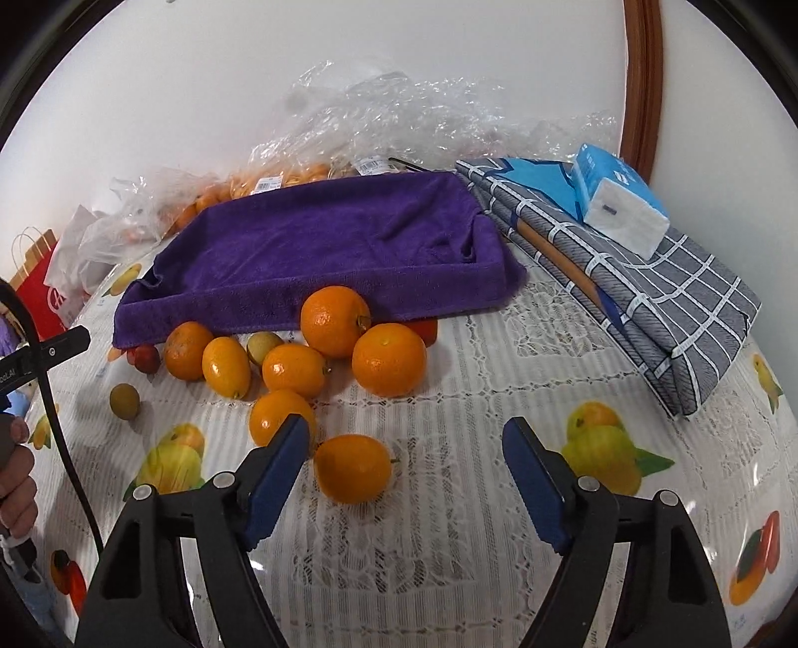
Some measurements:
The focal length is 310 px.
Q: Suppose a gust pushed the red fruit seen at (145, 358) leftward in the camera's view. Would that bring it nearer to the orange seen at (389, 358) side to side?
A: No
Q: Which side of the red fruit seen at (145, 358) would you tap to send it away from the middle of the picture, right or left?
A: Right
